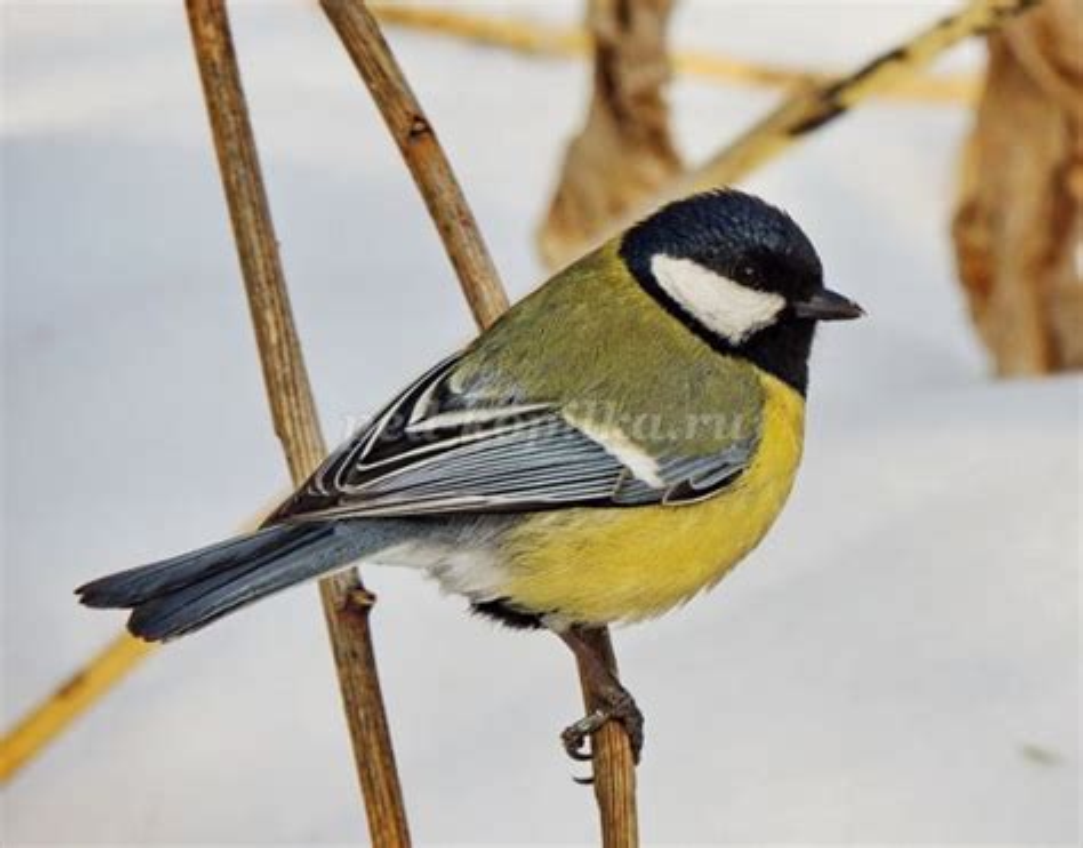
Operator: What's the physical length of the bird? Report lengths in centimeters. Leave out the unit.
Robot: 12.8
